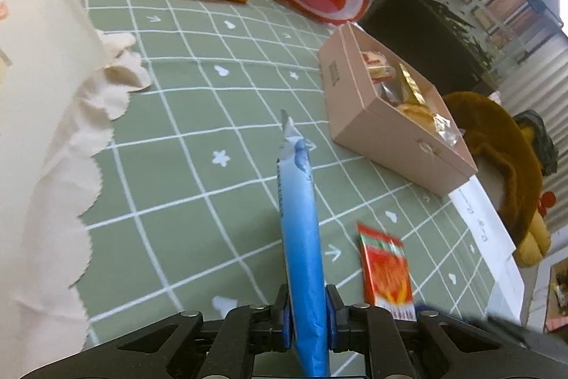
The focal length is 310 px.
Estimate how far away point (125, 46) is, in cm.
19.9
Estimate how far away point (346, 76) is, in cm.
32.5
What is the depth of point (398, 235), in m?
0.303
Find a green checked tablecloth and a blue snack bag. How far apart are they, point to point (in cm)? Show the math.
Green checked tablecloth: pixel (189, 175), depth ≈ 20.0 cm
Blue snack bag: pixel (301, 259), depth ≈ 12.3 cm
Offset across the image ≈ 8.9 cm
Depth offset = 20.0 - 12.3 = 7.7 cm
Total distance = √(offset across the image² + depth offset²) = √(8.9² + 7.7²) = 11.8 cm
